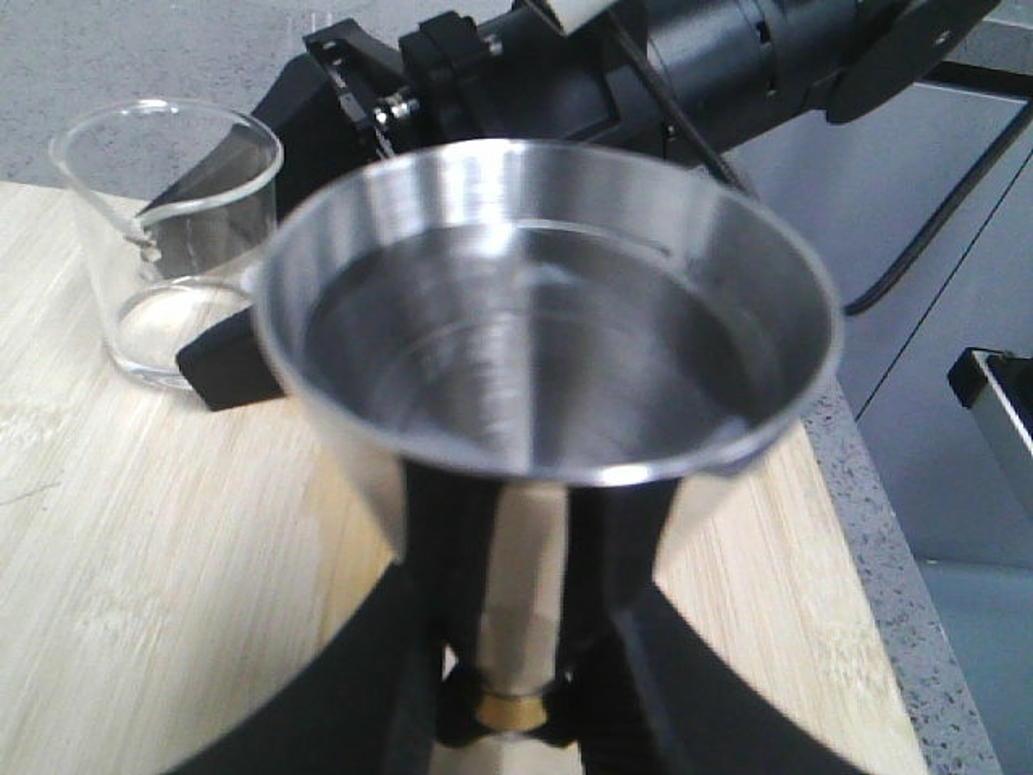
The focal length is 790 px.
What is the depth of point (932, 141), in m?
0.81
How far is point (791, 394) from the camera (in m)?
0.09
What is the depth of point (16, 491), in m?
0.19
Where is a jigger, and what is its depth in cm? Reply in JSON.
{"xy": [528, 338], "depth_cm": 11.3}
